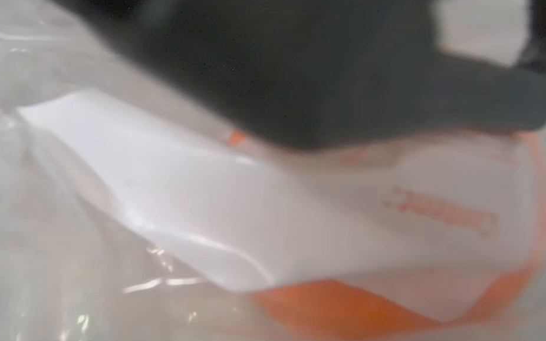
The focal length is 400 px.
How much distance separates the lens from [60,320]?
4.51 inches

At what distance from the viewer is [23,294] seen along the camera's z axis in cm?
11.7

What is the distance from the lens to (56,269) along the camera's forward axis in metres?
0.122

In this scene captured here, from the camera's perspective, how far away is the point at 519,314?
133 millimetres

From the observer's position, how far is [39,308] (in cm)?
11.5

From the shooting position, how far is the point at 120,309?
11.8 cm
